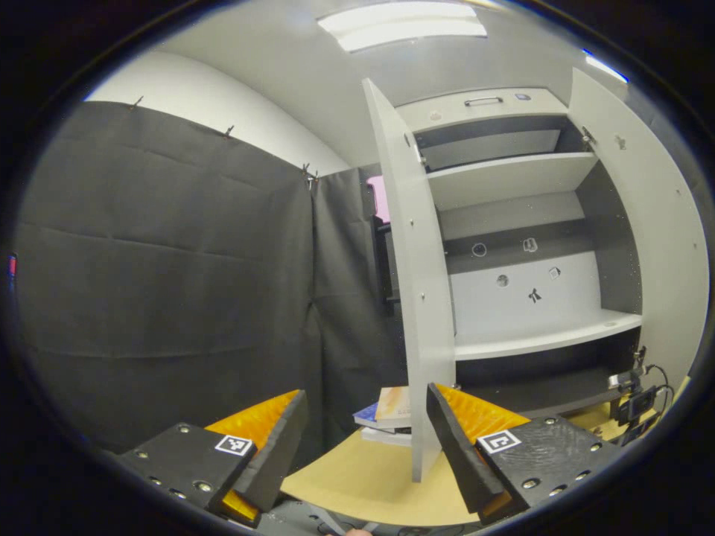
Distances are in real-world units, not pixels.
range the point at x=558, y=235 to the point at x=555, y=259: 9 centimeters
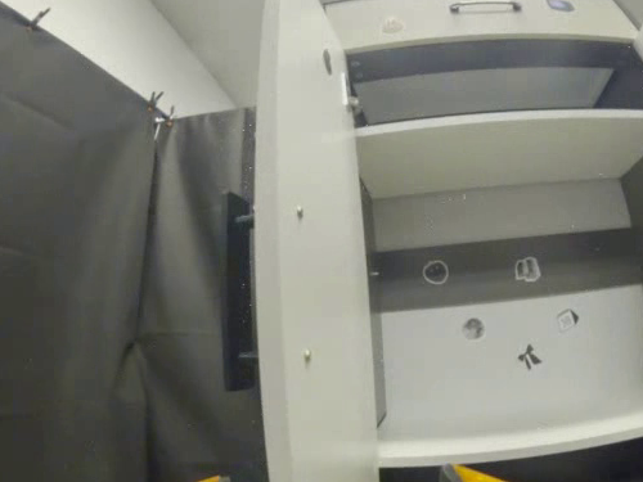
range the point at x=136, y=435 to the point at x=603, y=90: 144 centimeters
